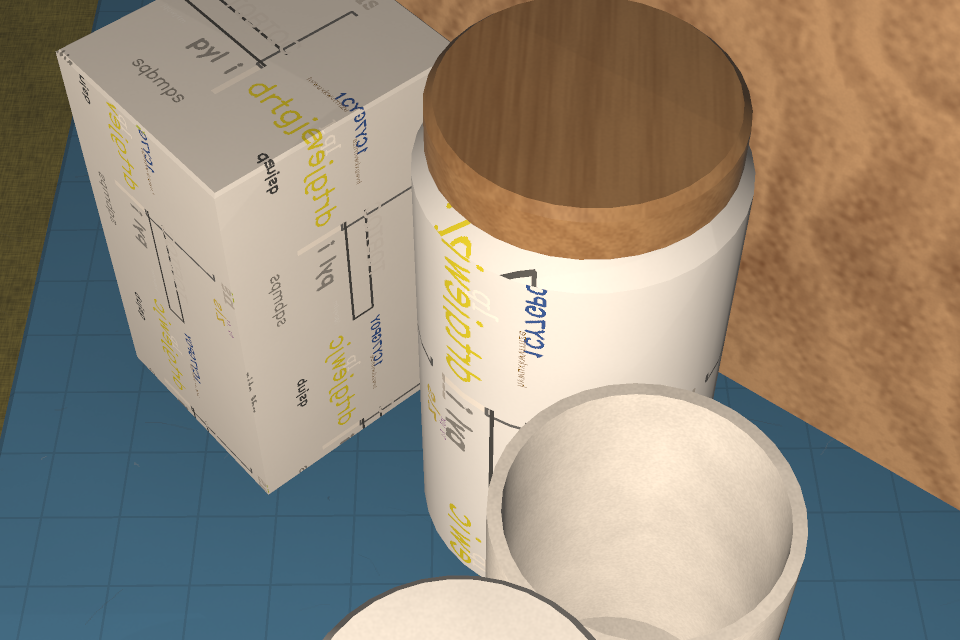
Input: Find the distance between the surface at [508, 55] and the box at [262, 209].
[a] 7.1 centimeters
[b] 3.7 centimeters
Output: a
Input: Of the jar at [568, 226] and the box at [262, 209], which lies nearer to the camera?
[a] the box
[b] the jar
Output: b
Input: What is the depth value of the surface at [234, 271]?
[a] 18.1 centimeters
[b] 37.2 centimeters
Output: b
